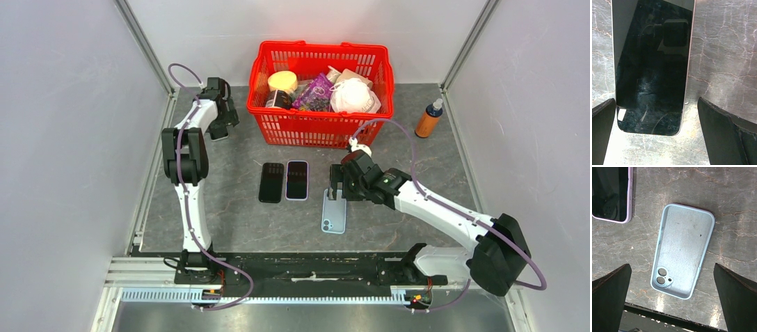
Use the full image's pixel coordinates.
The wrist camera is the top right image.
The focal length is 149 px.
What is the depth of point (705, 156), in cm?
18.0
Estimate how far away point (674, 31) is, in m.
0.131
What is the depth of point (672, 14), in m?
0.127
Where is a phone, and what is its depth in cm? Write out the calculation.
Pixel: (651, 68)
Edge pixels: (618, 63), (686, 70)
Span in the image = sqrt((686 - 618)**2 + (70 - 63)**2) = 68 px
Real span ~ 6.5 cm
Distance from the camera = focal length * real span / span in the image = 149 * 6.5 / 68 = 14.2 cm
